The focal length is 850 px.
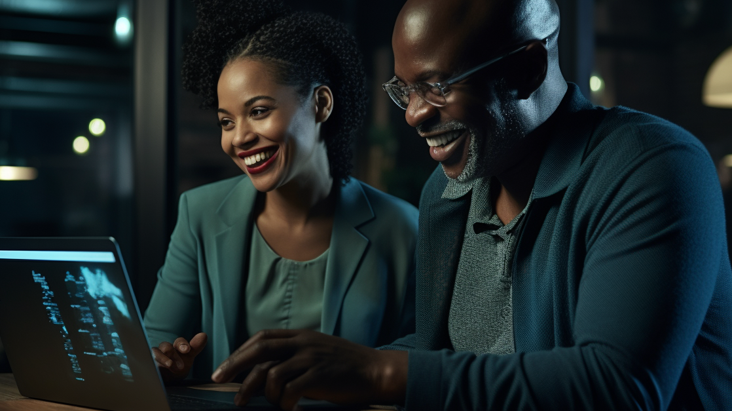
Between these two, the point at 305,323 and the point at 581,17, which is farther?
the point at 581,17

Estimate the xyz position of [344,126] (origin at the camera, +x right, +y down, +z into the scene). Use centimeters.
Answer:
(-5, -19, 211)

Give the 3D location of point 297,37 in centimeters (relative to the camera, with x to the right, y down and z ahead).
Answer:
(-16, -40, 200)

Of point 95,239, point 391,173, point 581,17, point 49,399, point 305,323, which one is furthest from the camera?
point 391,173

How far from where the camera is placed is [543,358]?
116cm

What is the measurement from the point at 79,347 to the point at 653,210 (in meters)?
0.84

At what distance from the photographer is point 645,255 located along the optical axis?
3.88 ft

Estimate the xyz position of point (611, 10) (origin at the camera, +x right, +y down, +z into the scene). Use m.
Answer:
(2.42, -1.92, 8.41)

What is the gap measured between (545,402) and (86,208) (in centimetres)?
918

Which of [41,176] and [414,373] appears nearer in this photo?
[414,373]

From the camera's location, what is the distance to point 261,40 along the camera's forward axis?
6.49ft

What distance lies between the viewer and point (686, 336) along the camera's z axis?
1.18m

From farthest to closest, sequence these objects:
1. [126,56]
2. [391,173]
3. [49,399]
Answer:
[126,56], [391,173], [49,399]

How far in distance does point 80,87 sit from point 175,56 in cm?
810

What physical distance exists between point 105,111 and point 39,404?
29.9ft

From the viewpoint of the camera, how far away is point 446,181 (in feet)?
5.59

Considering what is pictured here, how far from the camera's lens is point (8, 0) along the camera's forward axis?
7.45 m

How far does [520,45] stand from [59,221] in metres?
8.80

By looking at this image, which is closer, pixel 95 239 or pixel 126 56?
pixel 95 239

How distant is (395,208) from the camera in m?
2.02

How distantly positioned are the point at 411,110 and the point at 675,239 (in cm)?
47

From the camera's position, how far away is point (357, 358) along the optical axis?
45.5 inches

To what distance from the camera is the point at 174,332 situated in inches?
74.9
